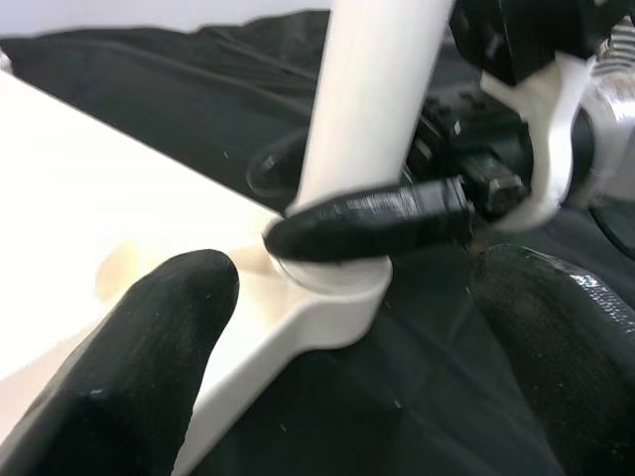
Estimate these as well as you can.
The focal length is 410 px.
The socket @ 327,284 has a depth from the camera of 7 in.
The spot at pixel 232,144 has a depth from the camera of 14 in.
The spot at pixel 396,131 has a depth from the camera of 6 in.
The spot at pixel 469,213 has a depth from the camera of 6 in.
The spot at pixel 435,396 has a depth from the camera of 8 in.
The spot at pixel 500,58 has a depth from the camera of 5 in.
